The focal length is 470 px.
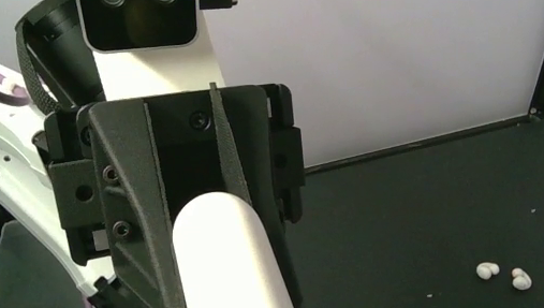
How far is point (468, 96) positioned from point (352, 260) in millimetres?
408

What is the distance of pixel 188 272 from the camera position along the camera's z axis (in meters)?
0.111

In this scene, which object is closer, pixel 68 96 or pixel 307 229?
pixel 68 96

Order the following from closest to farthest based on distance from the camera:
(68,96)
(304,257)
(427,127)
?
(68,96) → (304,257) → (427,127)

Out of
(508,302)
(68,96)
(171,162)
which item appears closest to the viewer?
(171,162)

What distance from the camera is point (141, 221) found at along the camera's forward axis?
13.3 centimetres

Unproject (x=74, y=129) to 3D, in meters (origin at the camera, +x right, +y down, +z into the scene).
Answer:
(-0.076, -0.009, 0.178)

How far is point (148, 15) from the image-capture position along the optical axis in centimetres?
17.0

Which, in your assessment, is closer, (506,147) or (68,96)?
(68,96)

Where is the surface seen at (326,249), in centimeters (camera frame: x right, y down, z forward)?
(7.9, 13.7, 66.3)

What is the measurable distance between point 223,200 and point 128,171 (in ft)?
0.123

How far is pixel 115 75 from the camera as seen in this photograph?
0.611 feet

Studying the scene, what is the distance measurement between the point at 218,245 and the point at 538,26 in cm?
86.6

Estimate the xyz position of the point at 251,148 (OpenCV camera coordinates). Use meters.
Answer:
(-0.007, -0.002, 0.160)

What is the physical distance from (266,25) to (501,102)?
49.5 centimetres

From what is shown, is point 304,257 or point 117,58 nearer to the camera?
point 117,58

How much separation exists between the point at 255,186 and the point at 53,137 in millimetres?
84

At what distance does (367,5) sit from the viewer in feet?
2.283

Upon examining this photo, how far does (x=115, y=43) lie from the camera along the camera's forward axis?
17.1cm

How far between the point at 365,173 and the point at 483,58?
0.290 m

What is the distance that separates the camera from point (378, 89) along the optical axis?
789 mm

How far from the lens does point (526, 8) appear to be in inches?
30.30

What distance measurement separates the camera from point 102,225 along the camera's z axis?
0.181m
